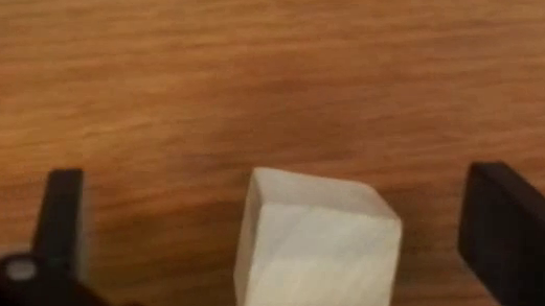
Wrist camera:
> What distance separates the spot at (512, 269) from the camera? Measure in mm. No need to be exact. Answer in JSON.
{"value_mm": 154}
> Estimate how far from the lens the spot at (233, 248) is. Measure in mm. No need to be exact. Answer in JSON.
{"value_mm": 198}
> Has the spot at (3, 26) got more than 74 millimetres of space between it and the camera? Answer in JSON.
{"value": true}
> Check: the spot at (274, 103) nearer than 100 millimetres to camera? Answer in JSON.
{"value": false}
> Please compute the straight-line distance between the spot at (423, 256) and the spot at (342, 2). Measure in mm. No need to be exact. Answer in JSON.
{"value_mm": 67}
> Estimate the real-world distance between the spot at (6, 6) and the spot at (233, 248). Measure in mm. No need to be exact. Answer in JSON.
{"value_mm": 83}
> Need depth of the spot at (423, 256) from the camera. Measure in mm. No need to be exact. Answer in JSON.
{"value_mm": 202}
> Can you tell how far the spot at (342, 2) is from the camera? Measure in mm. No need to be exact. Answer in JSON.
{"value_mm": 187}
